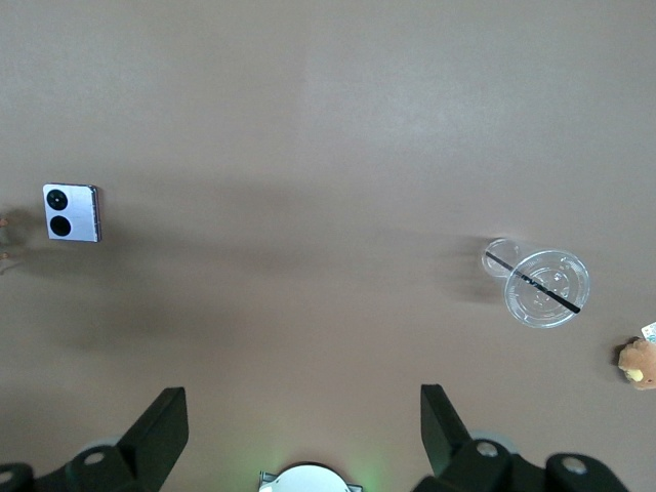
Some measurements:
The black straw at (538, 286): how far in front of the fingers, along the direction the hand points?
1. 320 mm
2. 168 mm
1.
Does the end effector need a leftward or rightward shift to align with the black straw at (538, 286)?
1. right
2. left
1.
